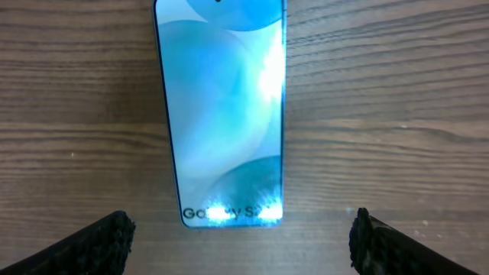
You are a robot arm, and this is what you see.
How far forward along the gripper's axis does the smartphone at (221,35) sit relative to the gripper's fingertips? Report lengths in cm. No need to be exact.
Approx. 9 cm.
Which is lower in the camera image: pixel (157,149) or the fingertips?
The fingertips are lower in the camera image.
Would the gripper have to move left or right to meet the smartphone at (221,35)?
The smartphone at (221,35)? left.
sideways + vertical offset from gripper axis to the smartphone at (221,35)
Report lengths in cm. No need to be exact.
It's 1 cm to the left and 6 cm up in the gripper's frame.
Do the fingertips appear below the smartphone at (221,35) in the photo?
Yes.
